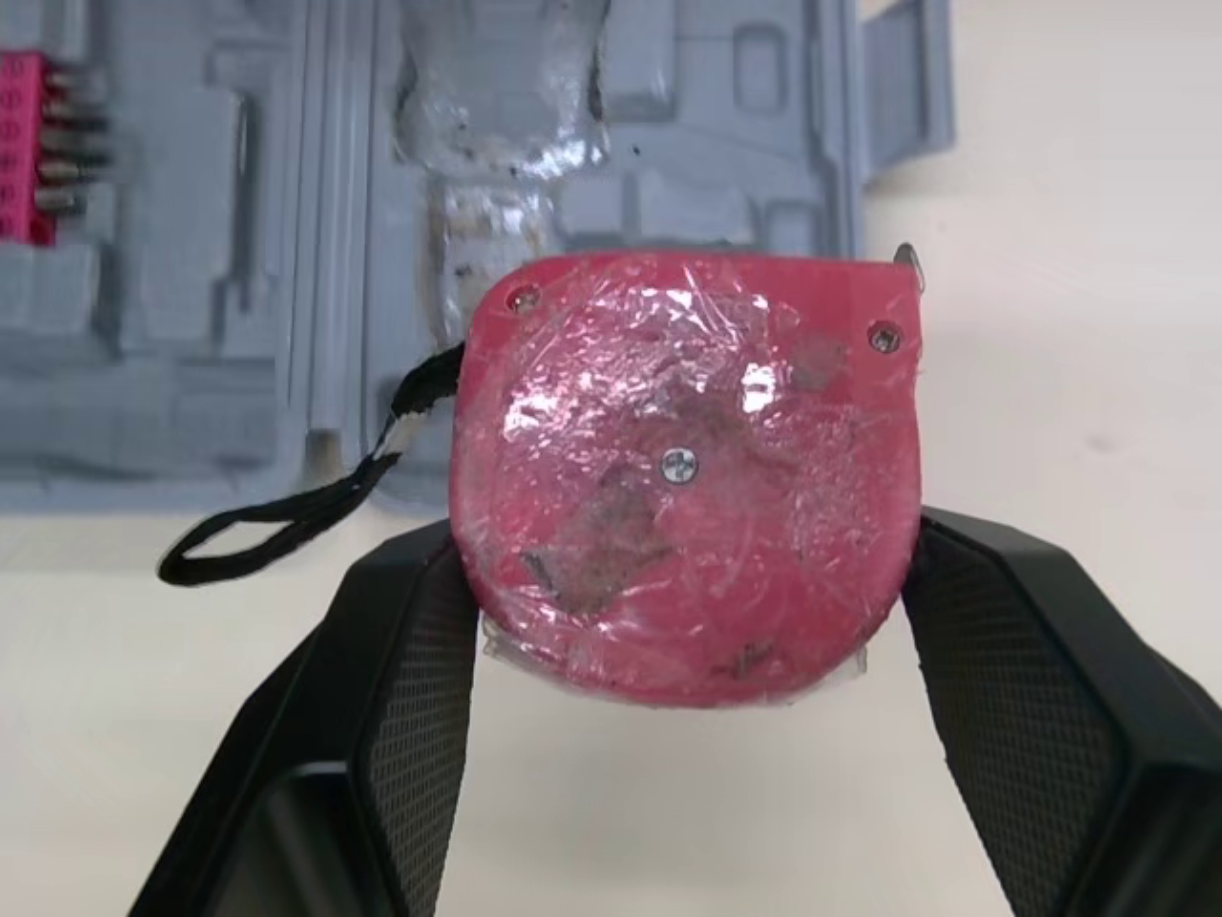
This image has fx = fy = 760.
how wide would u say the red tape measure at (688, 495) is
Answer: about 5.7 cm
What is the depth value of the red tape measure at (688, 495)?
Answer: about 9.0 cm
